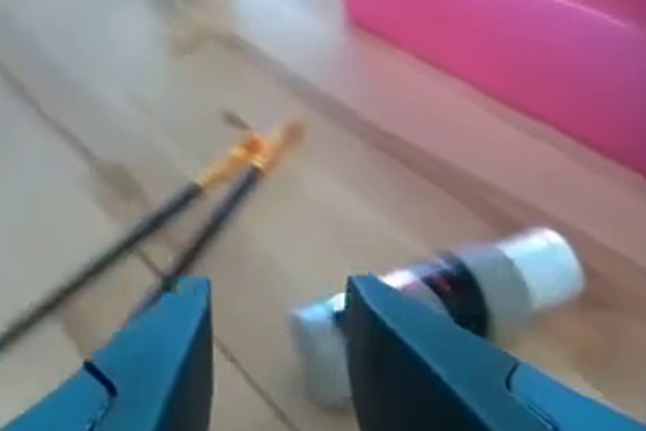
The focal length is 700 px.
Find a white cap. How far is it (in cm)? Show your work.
Pixel: (539, 251)
Endpoints: (526, 232), (565, 302)
Size in pixels = sqrt((565 - 526)^2 + (302 - 232)^2) = 80 px
Physical size: about 2.7 cm
Distance = focal length * physical size / size in pixels = 700 * 2.7 / 80 = 23.6 cm
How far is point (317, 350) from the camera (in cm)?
22.7
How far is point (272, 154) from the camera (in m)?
0.34
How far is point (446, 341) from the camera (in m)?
0.08
